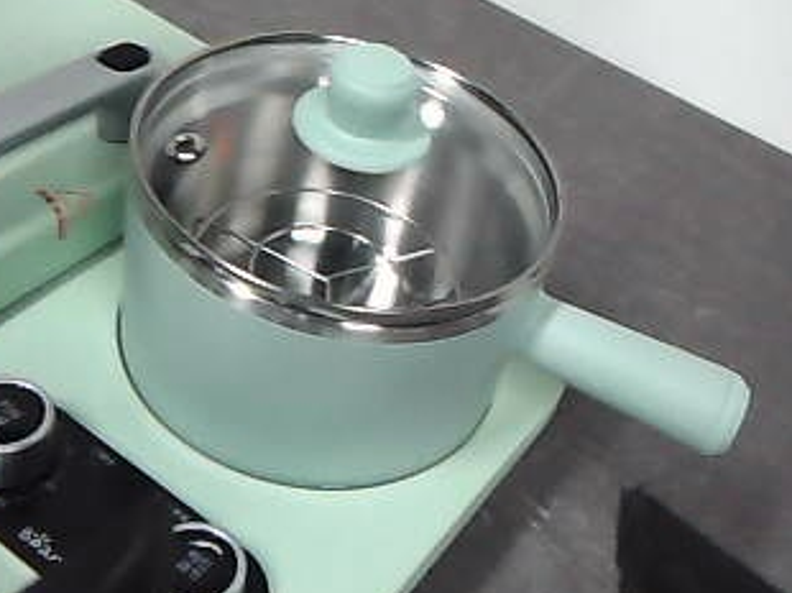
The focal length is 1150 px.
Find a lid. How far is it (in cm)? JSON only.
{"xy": [330, 223], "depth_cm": 46.9}
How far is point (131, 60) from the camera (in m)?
0.461
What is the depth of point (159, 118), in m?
0.412
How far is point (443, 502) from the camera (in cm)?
42.4
